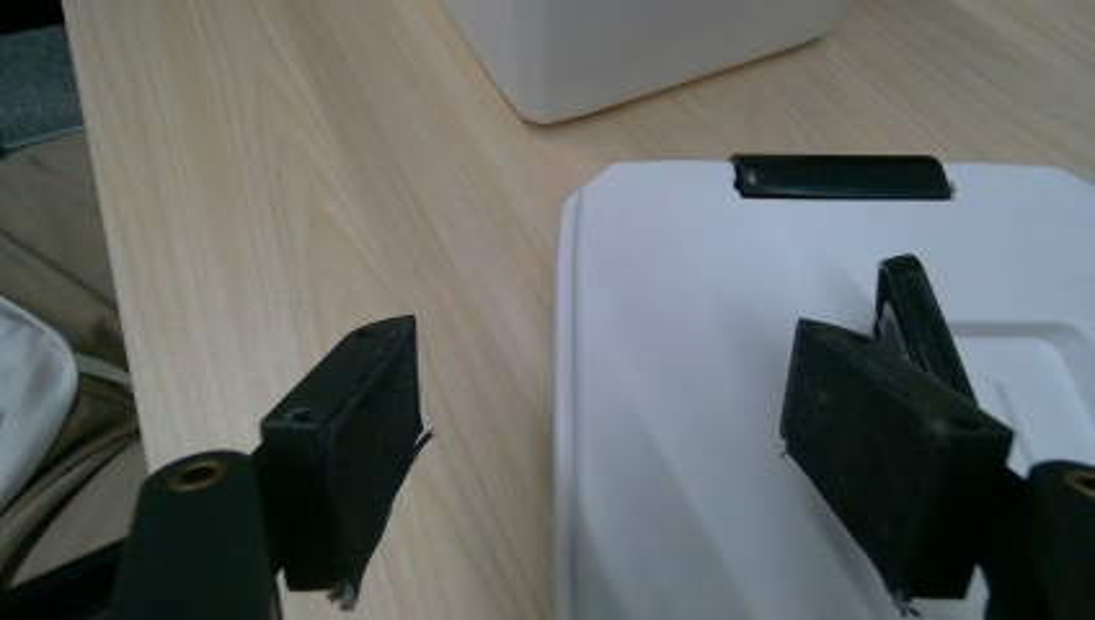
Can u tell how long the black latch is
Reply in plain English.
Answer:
Somewhere around 2.7 in.
